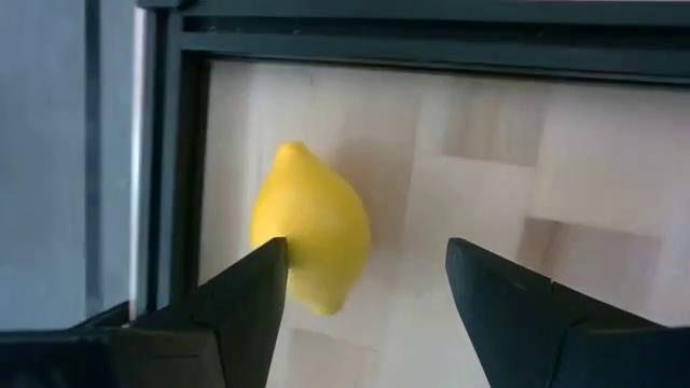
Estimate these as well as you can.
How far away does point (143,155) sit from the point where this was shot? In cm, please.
approx. 15.7 centimeters

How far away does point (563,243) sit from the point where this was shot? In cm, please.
approx. 12.8 centimeters

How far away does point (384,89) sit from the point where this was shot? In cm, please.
approx. 14.0 centimeters

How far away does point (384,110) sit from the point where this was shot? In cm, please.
approx. 14.1 centimeters

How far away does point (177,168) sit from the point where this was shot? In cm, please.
approx. 15.5 centimeters

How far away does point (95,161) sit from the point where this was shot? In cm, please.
approx. 19.7 centimeters

